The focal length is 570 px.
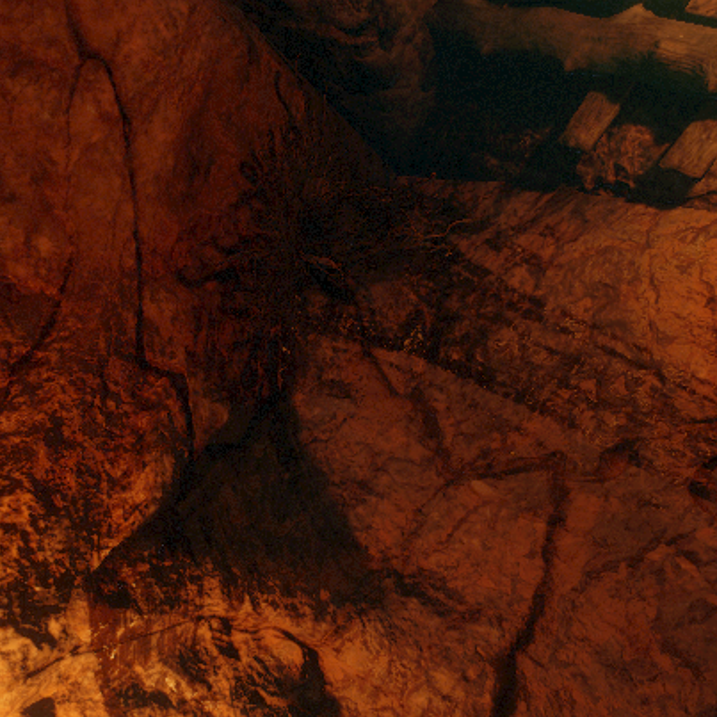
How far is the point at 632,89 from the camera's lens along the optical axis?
3979mm

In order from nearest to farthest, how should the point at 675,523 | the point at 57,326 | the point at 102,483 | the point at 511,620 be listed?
the point at 57,326, the point at 102,483, the point at 675,523, the point at 511,620

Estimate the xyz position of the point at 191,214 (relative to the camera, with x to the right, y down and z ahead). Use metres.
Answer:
(-1.03, -0.87, 3.51)

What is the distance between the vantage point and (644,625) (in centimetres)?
336

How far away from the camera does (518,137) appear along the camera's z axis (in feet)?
15.3

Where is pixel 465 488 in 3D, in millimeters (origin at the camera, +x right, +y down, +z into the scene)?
(738, 918, 3956)

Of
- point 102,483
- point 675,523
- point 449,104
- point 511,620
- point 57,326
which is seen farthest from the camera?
point 449,104

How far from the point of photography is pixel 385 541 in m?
4.07

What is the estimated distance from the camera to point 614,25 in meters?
3.60

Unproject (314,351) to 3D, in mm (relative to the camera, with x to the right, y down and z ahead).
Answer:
(-346, -41, 4327)

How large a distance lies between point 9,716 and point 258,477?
2.00 m

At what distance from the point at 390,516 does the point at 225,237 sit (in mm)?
2276

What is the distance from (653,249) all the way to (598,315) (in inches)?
19.7

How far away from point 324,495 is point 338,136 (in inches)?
108

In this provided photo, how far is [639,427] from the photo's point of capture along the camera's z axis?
11.6 feet

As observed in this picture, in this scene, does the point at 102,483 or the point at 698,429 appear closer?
the point at 102,483

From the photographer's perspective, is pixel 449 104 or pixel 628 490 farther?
pixel 449 104

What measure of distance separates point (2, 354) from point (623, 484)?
3.53 m

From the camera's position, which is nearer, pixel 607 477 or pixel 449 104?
pixel 607 477

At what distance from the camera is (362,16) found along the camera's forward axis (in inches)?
166

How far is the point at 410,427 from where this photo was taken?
13.8ft

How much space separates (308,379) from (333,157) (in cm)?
170

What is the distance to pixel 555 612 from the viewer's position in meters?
3.56
